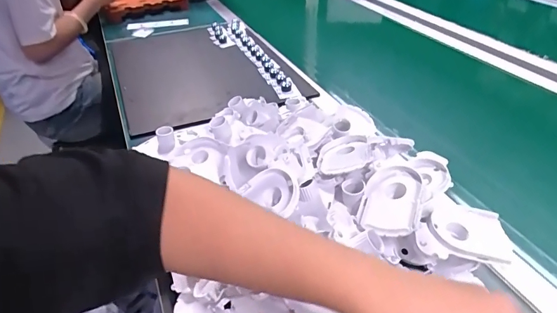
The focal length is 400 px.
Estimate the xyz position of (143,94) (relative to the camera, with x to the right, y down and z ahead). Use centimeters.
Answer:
(-40.3, -18.6, 118.9)

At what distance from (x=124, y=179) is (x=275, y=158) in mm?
207

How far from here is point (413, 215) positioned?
15.99 inches

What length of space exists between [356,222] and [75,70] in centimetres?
98.5

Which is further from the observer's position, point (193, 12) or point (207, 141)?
point (193, 12)

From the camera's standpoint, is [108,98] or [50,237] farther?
[108,98]

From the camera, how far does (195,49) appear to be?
1.049 m

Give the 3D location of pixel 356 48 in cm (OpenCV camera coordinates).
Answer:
(27.6, -38.4, 141.9)

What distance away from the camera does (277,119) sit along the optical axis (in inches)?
23.07

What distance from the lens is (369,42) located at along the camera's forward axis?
4.604ft

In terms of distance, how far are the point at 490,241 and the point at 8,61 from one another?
112.0 cm

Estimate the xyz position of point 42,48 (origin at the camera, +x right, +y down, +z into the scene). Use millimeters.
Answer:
(-575, -263, 972)

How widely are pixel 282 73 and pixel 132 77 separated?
558mm

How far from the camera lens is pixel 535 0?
1.225 metres

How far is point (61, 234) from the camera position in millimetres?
252

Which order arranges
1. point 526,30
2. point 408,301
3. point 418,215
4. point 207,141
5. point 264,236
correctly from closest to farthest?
point 408,301 < point 264,236 < point 418,215 < point 207,141 < point 526,30

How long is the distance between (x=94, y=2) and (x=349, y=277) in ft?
3.829

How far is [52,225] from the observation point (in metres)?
0.247

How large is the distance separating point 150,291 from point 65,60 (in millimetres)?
649

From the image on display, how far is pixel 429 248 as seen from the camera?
0.396 metres

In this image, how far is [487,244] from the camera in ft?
1.357

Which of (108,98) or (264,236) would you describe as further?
(108,98)

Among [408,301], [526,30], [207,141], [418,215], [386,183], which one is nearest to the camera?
[408,301]
